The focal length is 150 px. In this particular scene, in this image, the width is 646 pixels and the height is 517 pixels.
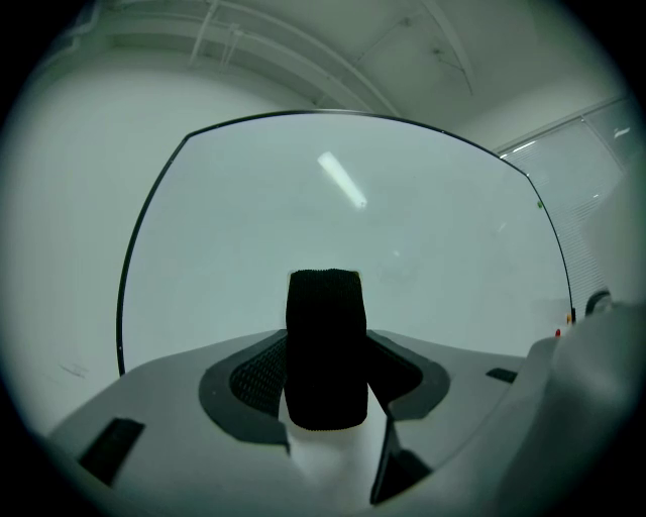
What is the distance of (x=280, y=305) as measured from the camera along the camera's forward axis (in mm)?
130

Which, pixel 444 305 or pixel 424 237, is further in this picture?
pixel 424 237

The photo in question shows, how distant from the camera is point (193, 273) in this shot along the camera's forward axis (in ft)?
0.44

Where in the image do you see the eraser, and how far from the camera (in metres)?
(325, 333), 0.087 metres

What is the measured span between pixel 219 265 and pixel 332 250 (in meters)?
0.12

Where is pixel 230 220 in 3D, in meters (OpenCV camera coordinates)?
(-0.107, -0.041, 0.156)

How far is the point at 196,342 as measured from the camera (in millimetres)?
112

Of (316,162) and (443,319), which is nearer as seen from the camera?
(443,319)

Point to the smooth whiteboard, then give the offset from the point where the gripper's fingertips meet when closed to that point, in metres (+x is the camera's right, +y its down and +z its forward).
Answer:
(353, 221), offset (0.024, -0.091, 0.050)

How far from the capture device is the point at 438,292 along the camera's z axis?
0.452 ft

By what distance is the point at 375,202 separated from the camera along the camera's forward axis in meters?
0.17

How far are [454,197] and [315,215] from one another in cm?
21.6

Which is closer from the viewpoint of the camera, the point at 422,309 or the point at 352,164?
the point at 422,309

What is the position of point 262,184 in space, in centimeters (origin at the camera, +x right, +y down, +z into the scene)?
(-7.7, -9.1, 17.4)

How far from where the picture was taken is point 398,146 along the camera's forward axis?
212 millimetres

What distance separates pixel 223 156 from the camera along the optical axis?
0.20 meters

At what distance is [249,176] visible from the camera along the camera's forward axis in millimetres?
179

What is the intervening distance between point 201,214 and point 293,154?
14.9cm

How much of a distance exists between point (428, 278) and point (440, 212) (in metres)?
0.10
